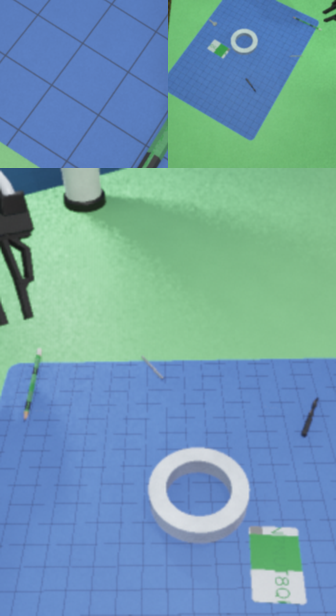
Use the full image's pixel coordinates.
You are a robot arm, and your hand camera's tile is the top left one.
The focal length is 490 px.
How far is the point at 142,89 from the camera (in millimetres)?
234

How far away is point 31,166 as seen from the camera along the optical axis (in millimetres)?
220

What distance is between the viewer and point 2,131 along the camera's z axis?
0.737ft

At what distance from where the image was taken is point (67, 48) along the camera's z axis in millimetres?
240

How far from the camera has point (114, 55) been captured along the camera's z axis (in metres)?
0.24
